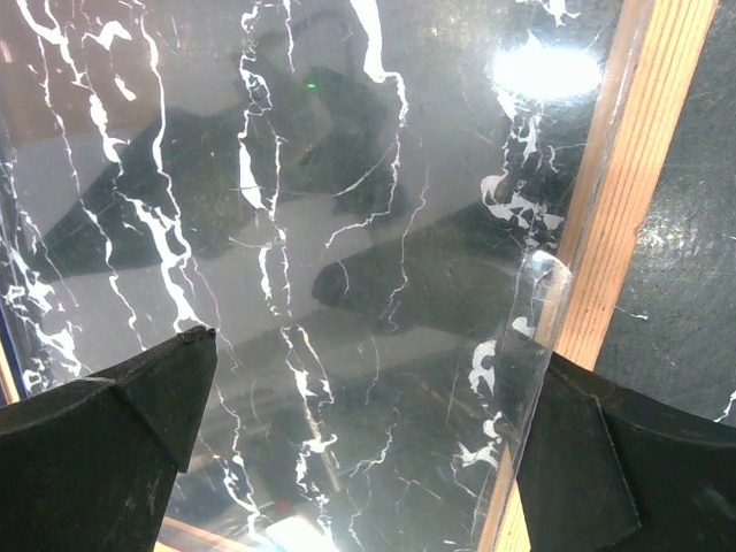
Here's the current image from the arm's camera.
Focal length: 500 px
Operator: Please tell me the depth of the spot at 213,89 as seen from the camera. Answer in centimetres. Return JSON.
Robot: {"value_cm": 19.5}
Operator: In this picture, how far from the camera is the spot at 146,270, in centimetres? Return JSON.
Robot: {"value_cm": 24.7}
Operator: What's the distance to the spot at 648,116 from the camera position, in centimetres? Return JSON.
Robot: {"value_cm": 15.0}
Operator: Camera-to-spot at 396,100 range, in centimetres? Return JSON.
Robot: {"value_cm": 17.5}
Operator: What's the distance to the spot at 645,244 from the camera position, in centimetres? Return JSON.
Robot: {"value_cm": 16.8}
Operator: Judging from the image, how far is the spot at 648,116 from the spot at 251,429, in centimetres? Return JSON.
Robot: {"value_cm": 23.3}
